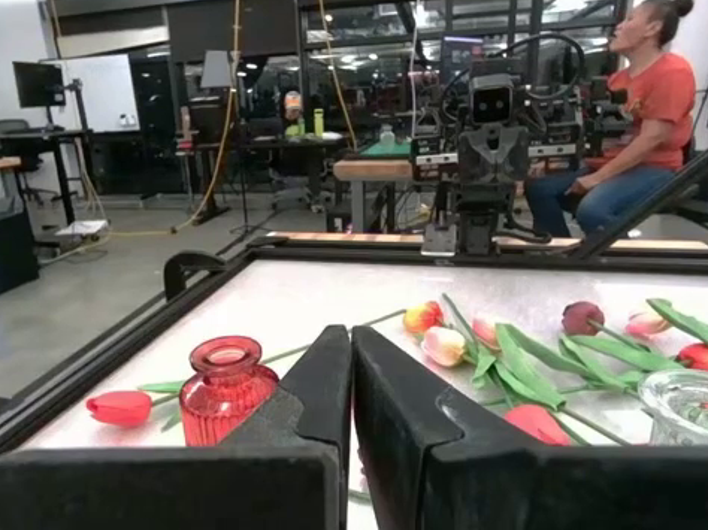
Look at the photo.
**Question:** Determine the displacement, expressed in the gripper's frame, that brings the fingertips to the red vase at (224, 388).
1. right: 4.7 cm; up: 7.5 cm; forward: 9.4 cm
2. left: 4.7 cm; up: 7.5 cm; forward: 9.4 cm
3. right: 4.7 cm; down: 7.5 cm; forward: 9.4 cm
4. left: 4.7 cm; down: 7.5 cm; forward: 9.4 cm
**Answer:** 4

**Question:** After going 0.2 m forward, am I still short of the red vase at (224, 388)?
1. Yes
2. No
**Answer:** 2

